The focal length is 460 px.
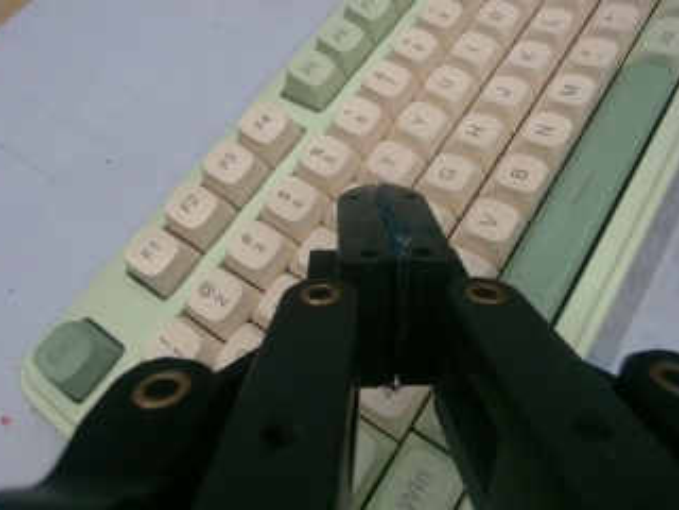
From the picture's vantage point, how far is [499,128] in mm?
147

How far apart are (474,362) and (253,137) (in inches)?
4.60

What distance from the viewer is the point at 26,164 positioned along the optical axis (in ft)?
0.780

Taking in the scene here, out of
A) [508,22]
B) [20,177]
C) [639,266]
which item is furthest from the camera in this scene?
[20,177]

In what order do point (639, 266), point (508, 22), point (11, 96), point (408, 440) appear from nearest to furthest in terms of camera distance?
point (408, 440) → point (639, 266) → point (508, 22) → point (11, 96)

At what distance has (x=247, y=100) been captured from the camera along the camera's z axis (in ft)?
0.736

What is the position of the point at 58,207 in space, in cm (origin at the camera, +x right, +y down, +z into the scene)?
(-13.2, -2.2, 21.9)

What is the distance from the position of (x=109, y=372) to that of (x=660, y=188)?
17.6 cm

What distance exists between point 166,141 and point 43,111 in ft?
0.293

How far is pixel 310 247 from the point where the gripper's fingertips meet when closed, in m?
0.037

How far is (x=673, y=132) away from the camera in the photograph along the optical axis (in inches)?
5.65

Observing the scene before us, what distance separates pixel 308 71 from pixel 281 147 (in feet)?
0.104

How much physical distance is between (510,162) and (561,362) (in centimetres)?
9.3

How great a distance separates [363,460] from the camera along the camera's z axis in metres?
0.111

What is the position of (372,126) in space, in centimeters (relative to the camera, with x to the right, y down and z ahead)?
(1.1, -4.3, 15.5)

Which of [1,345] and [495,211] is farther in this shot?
[1,345]

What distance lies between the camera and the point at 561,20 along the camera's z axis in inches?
6.42

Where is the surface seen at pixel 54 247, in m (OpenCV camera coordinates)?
(-0.127, -0.003, 0.207)

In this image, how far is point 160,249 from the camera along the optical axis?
144 millimetres

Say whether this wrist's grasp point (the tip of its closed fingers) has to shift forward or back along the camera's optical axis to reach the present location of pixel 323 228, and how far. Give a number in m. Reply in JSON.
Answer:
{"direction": "forward", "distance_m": 0.035}

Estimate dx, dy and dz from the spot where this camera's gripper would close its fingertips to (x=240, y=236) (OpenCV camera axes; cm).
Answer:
(-3.8, -0.1, 3.5)

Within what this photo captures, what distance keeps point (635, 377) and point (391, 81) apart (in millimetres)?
128

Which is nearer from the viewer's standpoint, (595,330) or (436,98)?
(595,330)

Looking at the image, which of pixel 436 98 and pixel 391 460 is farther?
pixel 436 98

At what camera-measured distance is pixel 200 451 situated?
0.057 metres

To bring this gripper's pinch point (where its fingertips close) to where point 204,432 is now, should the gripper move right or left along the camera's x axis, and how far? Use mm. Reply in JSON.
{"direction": "left", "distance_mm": 25}

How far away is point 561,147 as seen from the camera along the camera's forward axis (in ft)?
0.461
